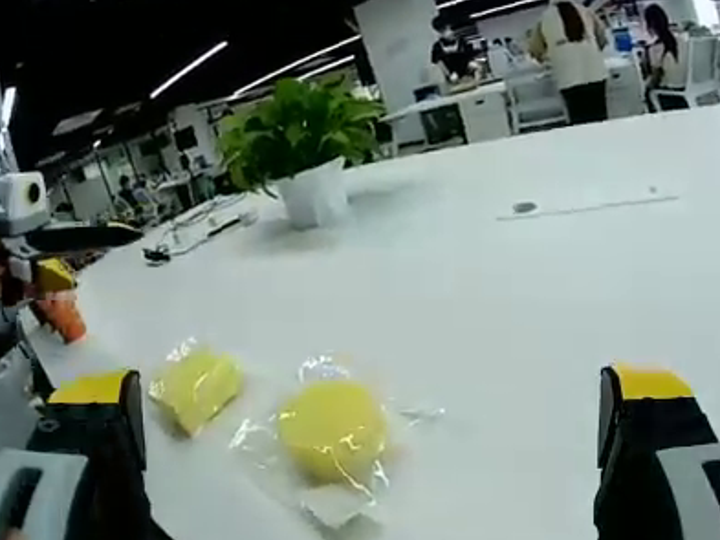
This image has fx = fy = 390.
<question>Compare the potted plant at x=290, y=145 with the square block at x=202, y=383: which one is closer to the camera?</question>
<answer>The closer one is the square block.</answer>
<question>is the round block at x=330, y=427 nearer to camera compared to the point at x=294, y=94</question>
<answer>Yes.</answer>
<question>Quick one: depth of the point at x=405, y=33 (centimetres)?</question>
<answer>I'd say 471.5 cm.</answer>
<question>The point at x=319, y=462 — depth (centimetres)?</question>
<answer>It's about 24.8 cm away.</answer>
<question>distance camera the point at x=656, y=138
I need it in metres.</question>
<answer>About 0.616 m.</answer>
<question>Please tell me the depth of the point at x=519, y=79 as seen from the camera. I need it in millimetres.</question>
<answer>The camera is 2757 mm from the point at x=519, y=79.</answer>
